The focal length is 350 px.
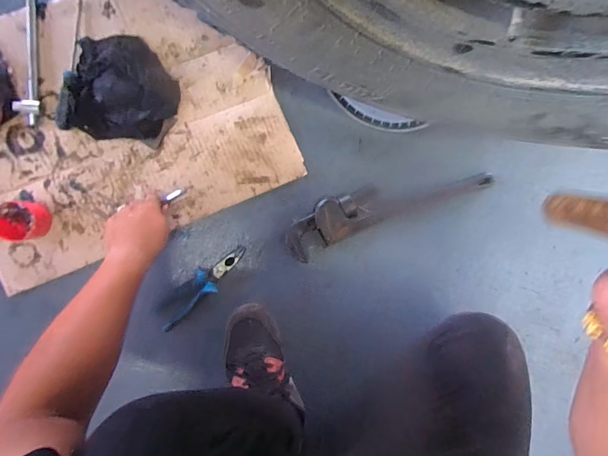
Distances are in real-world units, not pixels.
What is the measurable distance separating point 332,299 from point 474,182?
377 millimetres

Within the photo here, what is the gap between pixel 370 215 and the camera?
69.3 cm

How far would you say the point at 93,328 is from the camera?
1.430 feet

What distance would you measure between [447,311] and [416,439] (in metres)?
0.254

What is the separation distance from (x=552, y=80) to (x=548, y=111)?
34mm

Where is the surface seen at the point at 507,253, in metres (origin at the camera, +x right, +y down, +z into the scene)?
(0.410, 0.051, 0.711)

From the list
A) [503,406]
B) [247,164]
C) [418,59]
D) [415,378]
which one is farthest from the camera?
[247,164]

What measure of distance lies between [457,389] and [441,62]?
47.0 cm

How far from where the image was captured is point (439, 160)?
71.8cm

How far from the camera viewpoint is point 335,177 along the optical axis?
702 mm

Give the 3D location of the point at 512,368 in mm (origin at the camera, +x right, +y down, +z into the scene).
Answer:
(325, 220, 552)

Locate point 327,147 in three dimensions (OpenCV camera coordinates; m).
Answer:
(0.047, -0.158, 0.696)

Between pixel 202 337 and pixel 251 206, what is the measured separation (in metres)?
0.267

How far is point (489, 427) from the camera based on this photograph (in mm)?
517

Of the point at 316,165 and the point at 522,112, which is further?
the point at 316,165

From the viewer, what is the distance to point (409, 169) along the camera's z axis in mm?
707

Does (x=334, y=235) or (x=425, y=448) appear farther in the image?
(x=334, y=235)

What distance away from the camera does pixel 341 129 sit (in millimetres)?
693

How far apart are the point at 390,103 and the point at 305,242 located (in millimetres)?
345

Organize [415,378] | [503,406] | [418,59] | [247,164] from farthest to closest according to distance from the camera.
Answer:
[247,164] → [415,378] → [503,406] → [418,59]

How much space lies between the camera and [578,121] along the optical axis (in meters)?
0.333

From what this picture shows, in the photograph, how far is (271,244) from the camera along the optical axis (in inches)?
27.08

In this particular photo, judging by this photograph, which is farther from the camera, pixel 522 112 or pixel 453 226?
pixel 453 226
